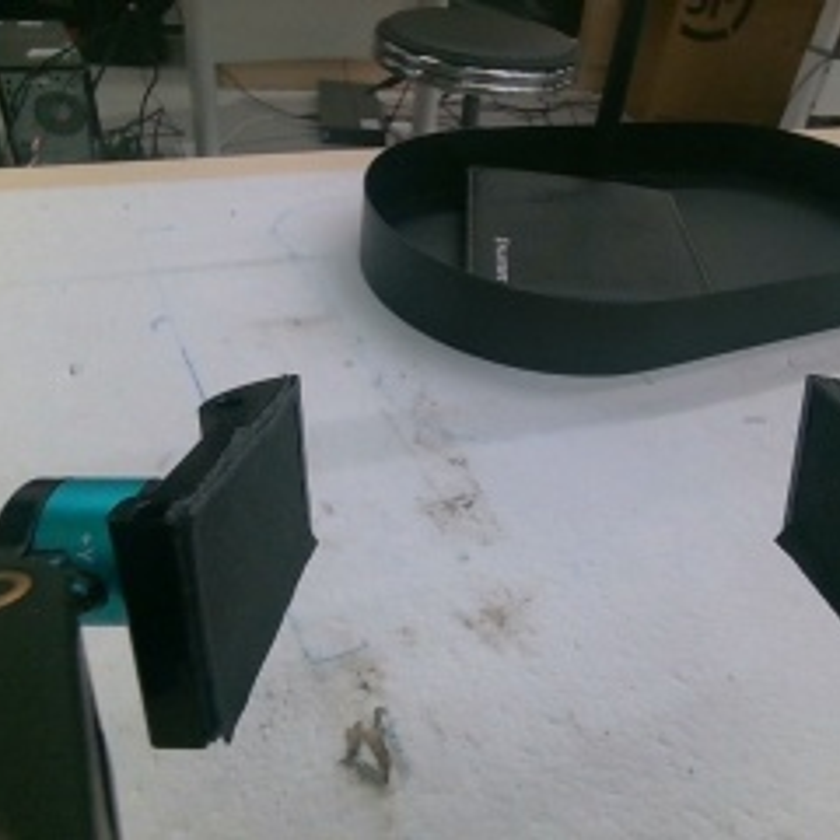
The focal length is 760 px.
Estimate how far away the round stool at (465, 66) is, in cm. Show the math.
True size ~ 28.5 cm
Endpoints: (383, 66), (575, 66)
Size in pixels = 575 - 383 = 192 px
Distance from the camera = focal length * true size / size in pixels = 760 * 28.5 / 192 = 112.8 cm
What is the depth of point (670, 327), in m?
0.265
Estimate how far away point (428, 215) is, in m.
0.343
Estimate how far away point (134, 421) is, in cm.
21.8
